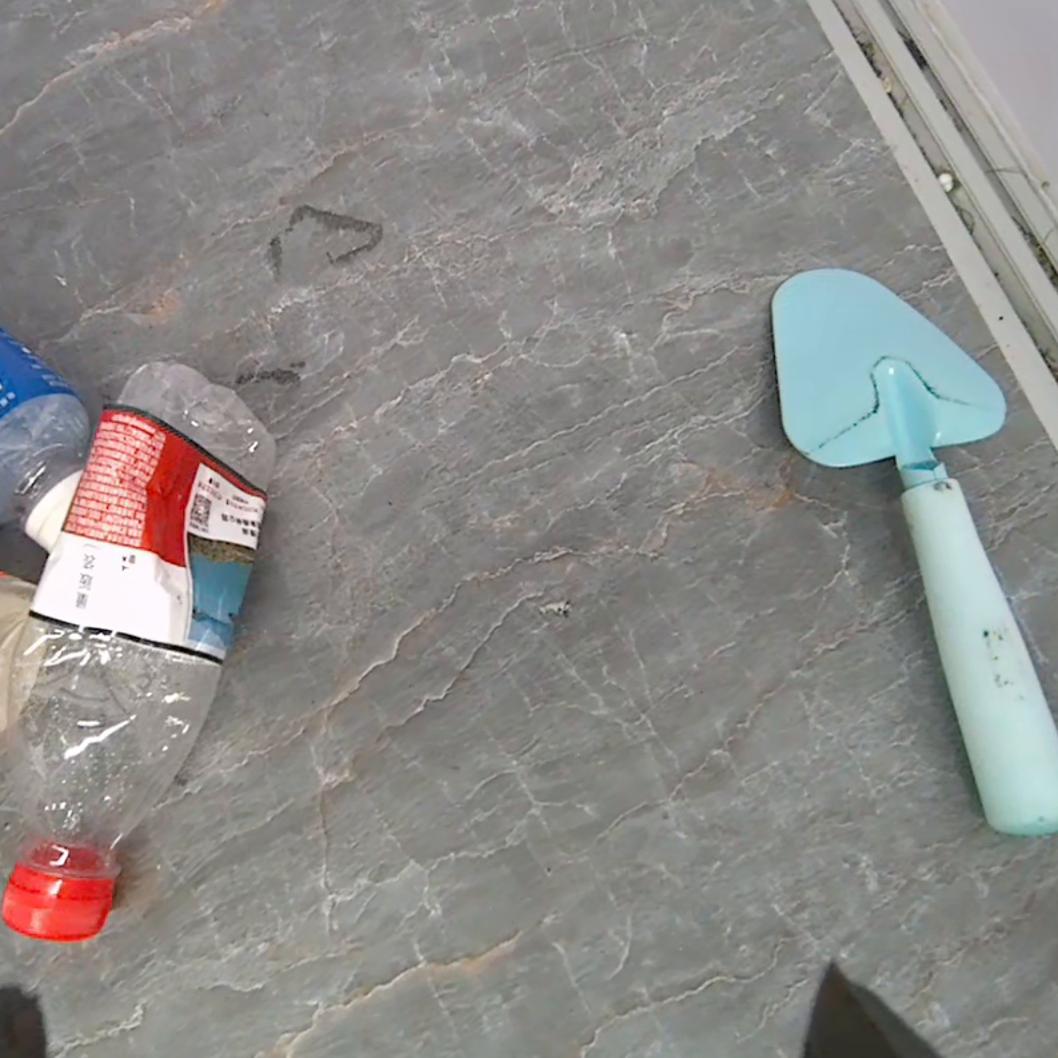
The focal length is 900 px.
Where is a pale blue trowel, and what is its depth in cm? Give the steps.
Pixel: (886, 395)
Edge pixels: (819, 269), (1048, 710)
Size in the image = √((1048 − 819)² + (710 − 269)²) = 497 px
Physical size ≈ 16.5 cm
Depth = focal length × physical size / size in the image = 900 × 16.5 / 497 = 29.9 cm
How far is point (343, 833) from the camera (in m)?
0.299
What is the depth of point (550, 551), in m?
0.325
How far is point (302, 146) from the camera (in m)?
0.401
